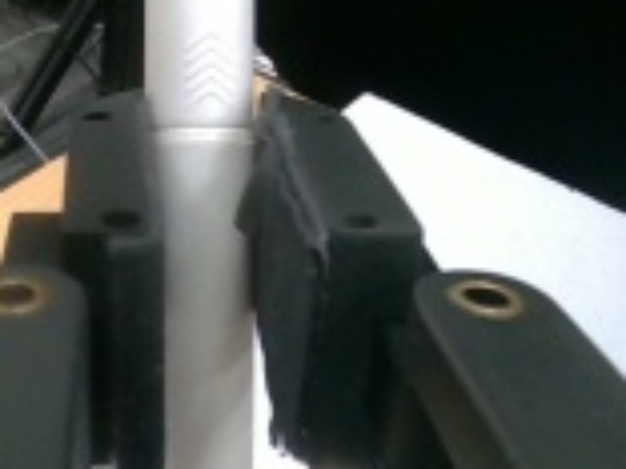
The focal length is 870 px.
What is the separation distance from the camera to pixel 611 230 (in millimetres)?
477

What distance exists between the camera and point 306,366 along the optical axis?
0.09 meters

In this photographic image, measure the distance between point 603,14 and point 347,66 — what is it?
13.51 inches

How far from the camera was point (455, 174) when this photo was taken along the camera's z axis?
1.592 ft

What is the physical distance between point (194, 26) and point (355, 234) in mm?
39

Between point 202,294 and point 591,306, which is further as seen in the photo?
point 591,306

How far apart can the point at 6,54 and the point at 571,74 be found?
3.664ft

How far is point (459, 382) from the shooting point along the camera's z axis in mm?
73

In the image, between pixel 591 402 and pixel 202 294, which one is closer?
pixel 591 402

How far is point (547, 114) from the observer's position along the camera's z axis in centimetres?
109.4

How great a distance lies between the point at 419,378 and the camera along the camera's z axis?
8.1 cm

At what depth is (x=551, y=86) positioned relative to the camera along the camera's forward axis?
1.08m

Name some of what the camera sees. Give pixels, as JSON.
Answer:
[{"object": "slim white pen", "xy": [198, 270]}]

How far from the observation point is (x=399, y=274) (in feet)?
0.29

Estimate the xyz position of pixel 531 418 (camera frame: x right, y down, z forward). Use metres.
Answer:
(0.016, 0.014, 0.069)

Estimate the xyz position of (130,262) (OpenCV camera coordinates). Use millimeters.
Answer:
(-18, 3, 84)

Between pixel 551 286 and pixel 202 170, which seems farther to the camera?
pixel 551 286
